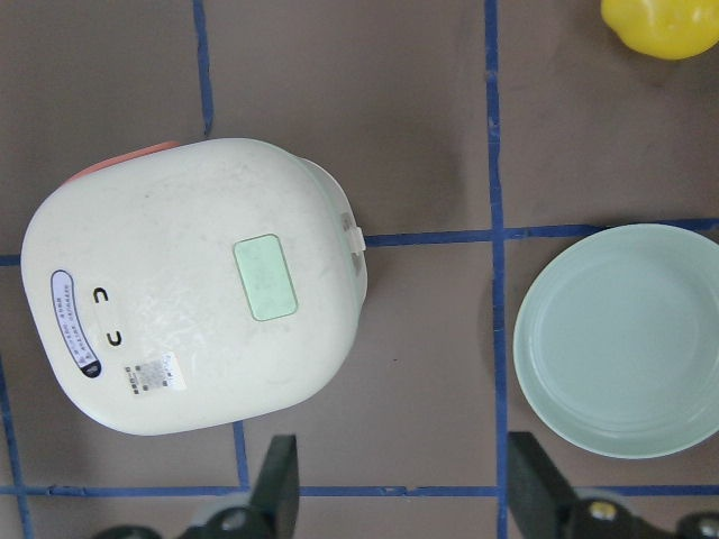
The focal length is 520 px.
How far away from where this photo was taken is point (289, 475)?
0.131 m

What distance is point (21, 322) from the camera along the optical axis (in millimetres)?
504

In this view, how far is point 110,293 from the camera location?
0.288 metres

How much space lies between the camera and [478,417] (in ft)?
1.556

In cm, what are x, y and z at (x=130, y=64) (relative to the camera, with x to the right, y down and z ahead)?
(-20.6, -17.6, 45.3)

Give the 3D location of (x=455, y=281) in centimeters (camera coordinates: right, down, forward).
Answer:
(7.8, 1.3, 45.6)

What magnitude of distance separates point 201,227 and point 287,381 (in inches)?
3.82

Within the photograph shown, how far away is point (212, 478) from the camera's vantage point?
51.1 centimetres

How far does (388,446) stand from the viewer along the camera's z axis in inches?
19.18

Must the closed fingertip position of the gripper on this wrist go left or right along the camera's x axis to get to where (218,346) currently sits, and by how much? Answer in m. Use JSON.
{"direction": "left", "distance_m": 0.092}

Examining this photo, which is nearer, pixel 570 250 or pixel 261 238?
pixel 261 238

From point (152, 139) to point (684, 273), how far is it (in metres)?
0.469

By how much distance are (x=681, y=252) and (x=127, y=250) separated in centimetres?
40.9

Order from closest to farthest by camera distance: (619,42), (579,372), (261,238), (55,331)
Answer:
(261,238)
(55,331)
(619,42)
(579,372)

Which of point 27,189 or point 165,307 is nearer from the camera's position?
point 165,307

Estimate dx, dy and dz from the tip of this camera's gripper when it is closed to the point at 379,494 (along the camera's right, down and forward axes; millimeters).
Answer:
(1, 159, 336)

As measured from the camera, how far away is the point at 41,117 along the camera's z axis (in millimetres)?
468

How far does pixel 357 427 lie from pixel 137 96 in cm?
35.9

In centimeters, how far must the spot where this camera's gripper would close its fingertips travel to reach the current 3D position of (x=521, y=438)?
3.7

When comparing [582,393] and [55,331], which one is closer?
[55,331]

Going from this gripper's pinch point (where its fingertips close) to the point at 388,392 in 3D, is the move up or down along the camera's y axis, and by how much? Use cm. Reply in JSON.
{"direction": "down", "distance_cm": 5.7}

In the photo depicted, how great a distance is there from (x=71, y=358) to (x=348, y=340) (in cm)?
15.9

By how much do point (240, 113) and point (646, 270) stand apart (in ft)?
1.206

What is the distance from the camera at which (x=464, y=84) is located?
1.408ft

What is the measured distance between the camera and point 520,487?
0.138 meters

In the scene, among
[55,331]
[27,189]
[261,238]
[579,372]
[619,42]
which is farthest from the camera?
[27,189]

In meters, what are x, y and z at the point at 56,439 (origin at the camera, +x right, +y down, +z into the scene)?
(-0.312, 0.175, 0.521)
